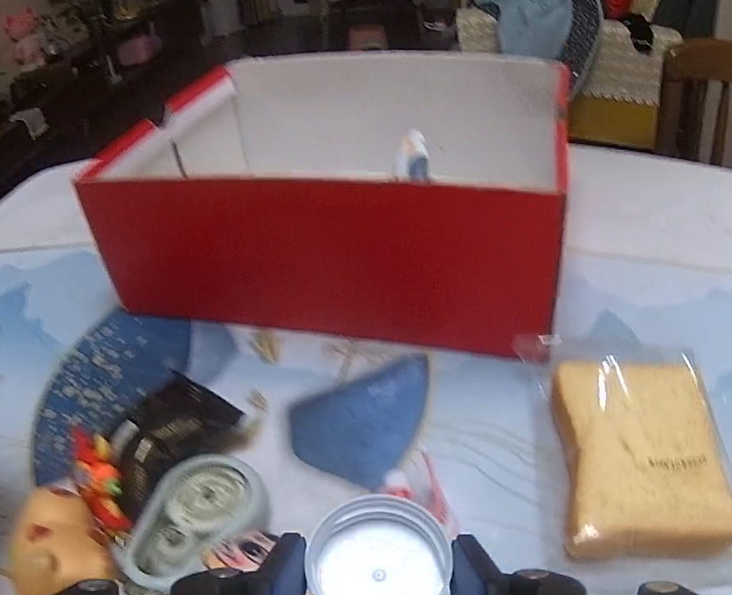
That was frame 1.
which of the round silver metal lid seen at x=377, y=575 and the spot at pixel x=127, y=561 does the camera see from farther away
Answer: The spot at pixel x=127, y=561
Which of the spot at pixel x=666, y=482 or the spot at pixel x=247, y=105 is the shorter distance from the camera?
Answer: The spot at pixel x=666, y=482
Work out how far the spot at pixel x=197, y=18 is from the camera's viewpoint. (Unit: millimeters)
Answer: 3988 mm
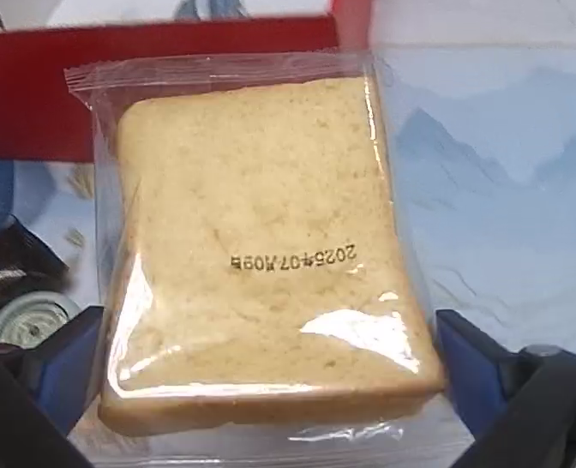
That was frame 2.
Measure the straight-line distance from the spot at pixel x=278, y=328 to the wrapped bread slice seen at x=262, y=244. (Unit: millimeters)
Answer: 20 mm
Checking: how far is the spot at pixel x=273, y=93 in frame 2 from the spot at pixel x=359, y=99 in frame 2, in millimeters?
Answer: 22 mm
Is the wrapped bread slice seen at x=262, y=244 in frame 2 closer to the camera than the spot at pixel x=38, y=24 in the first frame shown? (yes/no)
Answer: Yes
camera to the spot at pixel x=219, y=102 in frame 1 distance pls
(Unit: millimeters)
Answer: 468 mm
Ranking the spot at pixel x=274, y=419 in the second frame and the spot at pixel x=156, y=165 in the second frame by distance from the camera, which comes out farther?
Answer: The spot at pixel x=156, y=165 in the second frame
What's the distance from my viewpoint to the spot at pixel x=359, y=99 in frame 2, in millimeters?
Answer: 161 mm
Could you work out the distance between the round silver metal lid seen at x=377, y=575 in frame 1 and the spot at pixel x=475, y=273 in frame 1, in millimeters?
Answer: 182 mm
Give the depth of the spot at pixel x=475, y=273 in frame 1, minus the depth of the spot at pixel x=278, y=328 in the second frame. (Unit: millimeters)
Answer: 160 mm
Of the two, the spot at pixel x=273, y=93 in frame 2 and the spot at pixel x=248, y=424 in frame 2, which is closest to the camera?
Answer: The spot at pixel x=248, y=424 in frame 2
